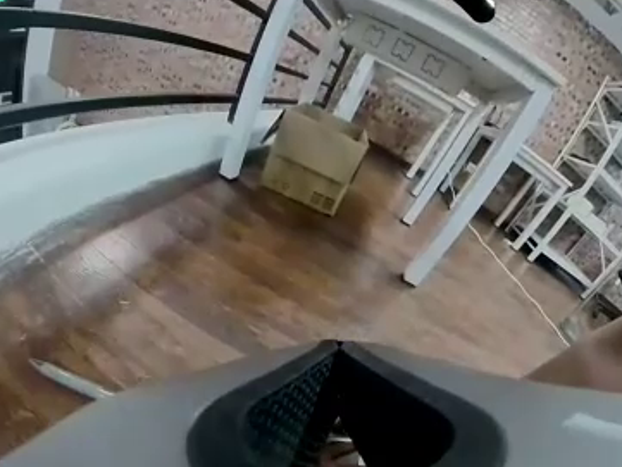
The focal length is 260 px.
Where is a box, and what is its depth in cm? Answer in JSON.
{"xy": [317, 154], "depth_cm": 81.7}
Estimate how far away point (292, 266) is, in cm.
65.4
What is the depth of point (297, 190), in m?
0.89
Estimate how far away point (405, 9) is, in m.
0.52
